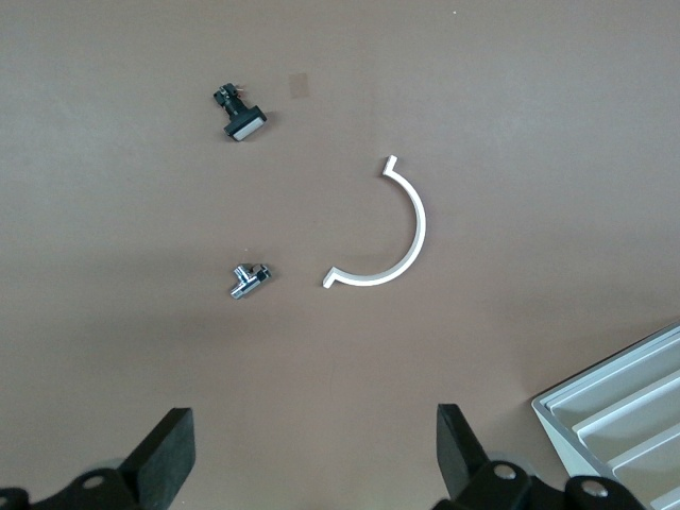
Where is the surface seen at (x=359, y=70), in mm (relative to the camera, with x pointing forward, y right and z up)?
(519, 21, 239)

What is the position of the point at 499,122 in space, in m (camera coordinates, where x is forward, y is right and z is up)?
(0.538, 0.206, 0.180)

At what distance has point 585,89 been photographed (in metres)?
0.53

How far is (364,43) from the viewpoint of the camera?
0.51m

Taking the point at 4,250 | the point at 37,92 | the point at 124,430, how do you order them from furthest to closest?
1. the point at 124,430
2. the point at 4,250
3. the point at 37,92

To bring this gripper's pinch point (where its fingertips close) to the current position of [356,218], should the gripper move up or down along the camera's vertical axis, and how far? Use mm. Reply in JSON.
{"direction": "up", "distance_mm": 118}

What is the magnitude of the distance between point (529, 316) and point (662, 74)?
0.36 metres

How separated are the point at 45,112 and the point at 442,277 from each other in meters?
0.56

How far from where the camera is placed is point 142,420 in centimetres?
60.1

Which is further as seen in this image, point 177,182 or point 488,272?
point 488,272

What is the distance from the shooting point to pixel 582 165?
1.815 ft

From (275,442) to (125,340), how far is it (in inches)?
10.37

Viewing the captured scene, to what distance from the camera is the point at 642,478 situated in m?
0.46

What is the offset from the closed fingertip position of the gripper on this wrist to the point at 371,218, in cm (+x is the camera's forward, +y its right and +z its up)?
(39.2, 4.8, 11.8)

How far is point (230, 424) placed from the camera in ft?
1.99

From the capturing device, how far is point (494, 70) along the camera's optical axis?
0.53 m

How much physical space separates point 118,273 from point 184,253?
9.5 centimetres

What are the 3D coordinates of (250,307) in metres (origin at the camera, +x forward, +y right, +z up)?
(0.574, -0.130, -0.067)

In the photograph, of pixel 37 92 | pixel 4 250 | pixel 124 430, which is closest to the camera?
pixel 37 92

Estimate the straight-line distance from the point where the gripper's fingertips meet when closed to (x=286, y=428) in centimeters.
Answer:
49.3

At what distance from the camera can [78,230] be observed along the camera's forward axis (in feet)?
1.78

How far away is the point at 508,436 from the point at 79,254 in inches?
26.61

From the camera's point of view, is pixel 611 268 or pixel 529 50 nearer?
pixel 529 50

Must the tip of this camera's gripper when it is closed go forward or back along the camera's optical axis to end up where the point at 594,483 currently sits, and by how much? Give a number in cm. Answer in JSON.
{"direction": "back", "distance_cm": 6.9}

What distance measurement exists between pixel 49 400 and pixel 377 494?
509mm

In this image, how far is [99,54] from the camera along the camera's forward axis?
0.50m
